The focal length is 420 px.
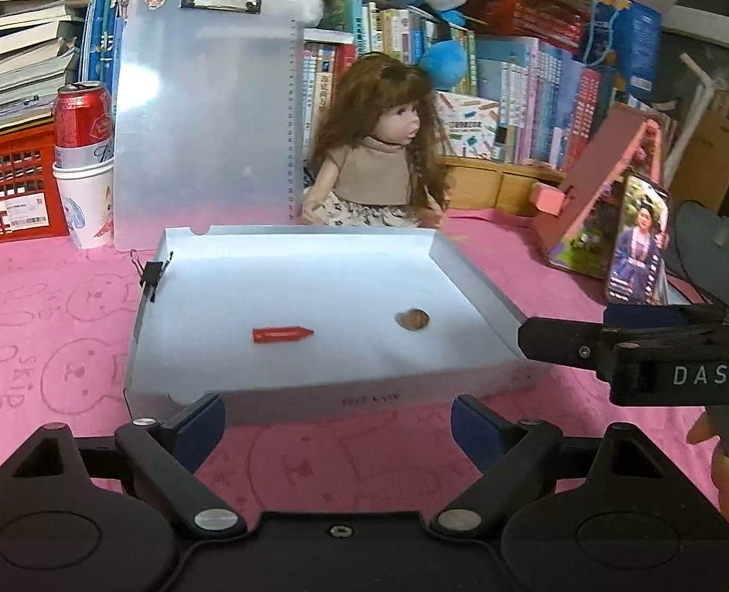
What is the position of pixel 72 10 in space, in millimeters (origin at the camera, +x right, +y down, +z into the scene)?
(-330, -333, 301)

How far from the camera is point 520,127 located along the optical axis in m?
0.63

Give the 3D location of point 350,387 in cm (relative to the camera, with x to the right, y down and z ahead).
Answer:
(-0.8, 5.4, 24.2)

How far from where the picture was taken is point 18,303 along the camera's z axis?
28.7 centimetres

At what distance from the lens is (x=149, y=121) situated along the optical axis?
15.27 inches

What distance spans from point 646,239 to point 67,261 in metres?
0.69

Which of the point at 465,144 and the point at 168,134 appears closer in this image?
the point at 168,134

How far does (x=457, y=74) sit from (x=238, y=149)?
1.095 ft

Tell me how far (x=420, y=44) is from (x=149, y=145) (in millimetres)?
423

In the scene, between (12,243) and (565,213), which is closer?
(12,243)

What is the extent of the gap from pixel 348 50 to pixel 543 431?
526mm

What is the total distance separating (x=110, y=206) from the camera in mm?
395

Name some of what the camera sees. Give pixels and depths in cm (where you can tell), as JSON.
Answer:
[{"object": "upright clear clipboard", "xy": [204, 127]}, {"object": "doll", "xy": [382, 154], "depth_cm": 48.1}, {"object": "binder clip", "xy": [153, 277], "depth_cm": 30.4}, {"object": "paper cup", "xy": [84, 170], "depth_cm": 34.3}, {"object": "shallow white tray", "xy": [320, 393], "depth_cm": 23.8}, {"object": "pink stand", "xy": [605, 193], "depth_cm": 46.6}]

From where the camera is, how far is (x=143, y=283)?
0.29 meters

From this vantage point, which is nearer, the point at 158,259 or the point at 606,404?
the point at 606,404

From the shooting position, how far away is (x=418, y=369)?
31.0 cm

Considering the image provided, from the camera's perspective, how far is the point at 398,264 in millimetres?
447

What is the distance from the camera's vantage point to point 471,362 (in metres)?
0.33
